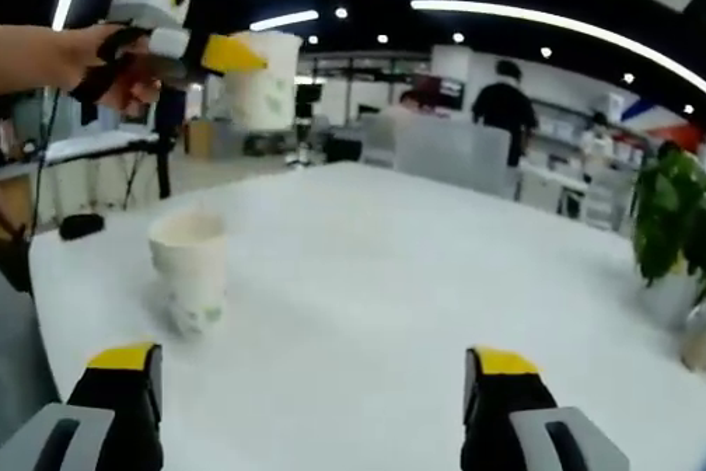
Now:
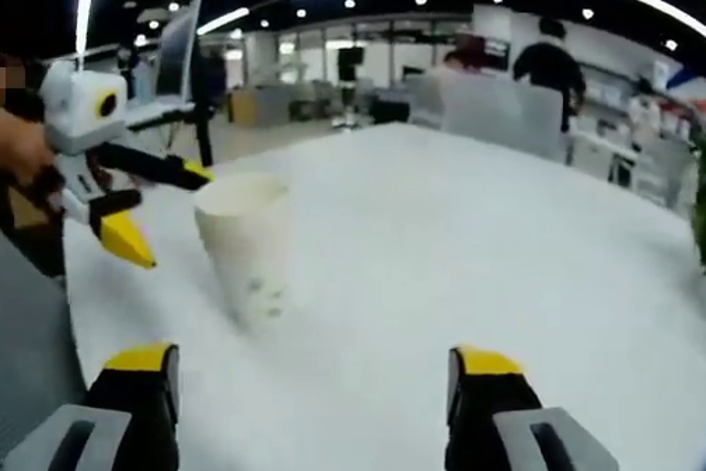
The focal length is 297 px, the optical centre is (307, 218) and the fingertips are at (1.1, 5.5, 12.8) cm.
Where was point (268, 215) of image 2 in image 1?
[216, 248]
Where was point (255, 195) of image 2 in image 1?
[205, 229]
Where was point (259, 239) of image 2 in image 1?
[208, 268]
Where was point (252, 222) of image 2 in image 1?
[203, 253]
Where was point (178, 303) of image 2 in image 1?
[136, 319]
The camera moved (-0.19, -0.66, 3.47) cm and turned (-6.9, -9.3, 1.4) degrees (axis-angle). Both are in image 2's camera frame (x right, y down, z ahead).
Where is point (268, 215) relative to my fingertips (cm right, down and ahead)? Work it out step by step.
Match in image 1: (216, 248)
Lens distortion: too large to triangulate
Estimated depth ≈ 19.1 cm
Right of the camera = (x − centre x) × depth / focal length = (268 − 307) × 19.1 / 297 = -2.5 cm
Down from the camera = (y − centre y) × depth / focal length = (215 − 218) × 19.1 / 297 = -0.2 cm
From the fingertips = (right, down, depth) − fingertips = (-2.5, -0.2, 19.1) − (1.1, 5.5, 12.8) = (-3.6, -5.7, 6.3) cm
Would the fingertips close on that exact spot? no
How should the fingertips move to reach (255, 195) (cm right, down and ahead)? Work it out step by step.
Match in image 1: (205, 229)
Lens distortion: small
Without the rotation = (205, 229) rotated by (6.9, 9.3, -1.4) degrees = (256, 195)
Parallax in x = 256 − 255 = 1 px, too small to triangulate
Estimated depth ≈ 22.7 cm
Right of the camera = (x − centre x) × depth / focal length = (255 − 307) × 22.7 / 297 = -4.0 cm
Down from the camera = (y − centre y) × depth / focal length = (195 − 218) × 22.7 / 297 = -1.8 cm
From the fingertips = (right, down, depth) − fingertips = (-4.0, -1.8, 22.7) − (1.1, 5.5, 12.8) = (-5.1, -7.3, 9.9) cm
Would the fingertips close on that exact spot? no
